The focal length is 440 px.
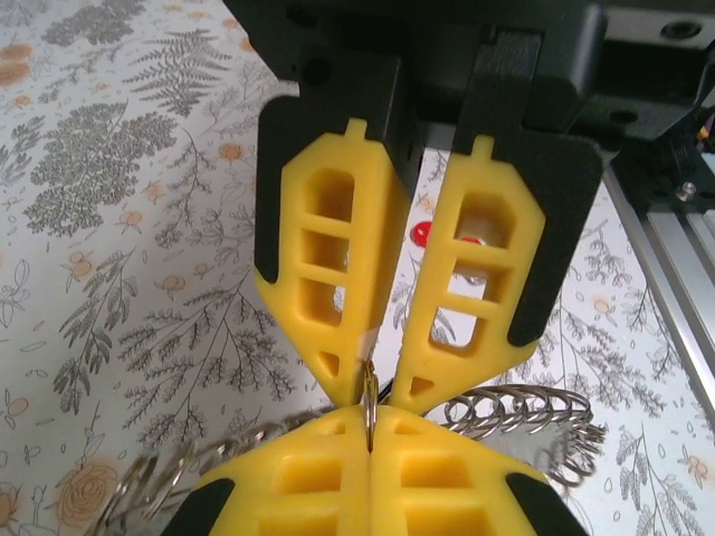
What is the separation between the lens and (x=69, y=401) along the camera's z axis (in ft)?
0.747

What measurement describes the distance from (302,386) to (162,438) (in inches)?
2.91

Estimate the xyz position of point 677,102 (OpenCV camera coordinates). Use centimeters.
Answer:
(6.6, -3.5, 8.9)

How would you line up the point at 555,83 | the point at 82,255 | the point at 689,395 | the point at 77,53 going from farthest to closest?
the point at 77,53
the point at 82,255
the point at 689,395
the point at 555,83

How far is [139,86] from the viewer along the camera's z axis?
0.402 metres

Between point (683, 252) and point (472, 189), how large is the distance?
0.304 m

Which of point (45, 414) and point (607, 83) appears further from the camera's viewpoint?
point (45, 414)

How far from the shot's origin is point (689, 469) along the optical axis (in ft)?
0.712

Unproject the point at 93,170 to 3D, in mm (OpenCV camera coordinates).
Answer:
(-207, -76, 333)

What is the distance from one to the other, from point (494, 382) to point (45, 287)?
27.8 centimetres

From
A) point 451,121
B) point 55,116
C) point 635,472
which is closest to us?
point 451,121

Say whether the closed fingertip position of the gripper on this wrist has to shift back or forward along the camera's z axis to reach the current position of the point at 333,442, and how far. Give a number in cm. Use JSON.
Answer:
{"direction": "back", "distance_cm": 1.9}

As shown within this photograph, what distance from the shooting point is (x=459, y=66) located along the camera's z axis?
8.6cm

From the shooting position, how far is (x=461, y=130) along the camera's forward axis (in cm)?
7.7

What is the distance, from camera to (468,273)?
0.090m

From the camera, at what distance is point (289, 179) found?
0.293 ft

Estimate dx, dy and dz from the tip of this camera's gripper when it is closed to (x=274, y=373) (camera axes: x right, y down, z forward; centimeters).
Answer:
(-5.0, 2.4, 14.7)

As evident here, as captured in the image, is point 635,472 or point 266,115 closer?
point 266,115

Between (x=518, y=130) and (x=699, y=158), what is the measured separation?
0.372m

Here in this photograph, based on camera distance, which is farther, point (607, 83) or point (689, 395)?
point (689, 395)

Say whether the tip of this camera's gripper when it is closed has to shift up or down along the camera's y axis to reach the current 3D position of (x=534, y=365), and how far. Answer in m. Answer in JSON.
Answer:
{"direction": "down", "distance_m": 0.021}

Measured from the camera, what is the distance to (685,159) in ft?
1.116

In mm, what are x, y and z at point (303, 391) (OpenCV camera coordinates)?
(-31, 66, 235)

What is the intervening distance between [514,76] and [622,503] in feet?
0.727

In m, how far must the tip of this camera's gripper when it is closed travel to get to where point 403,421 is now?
0.014

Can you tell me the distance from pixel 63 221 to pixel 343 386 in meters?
0.294

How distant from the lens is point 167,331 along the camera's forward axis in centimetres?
25.4
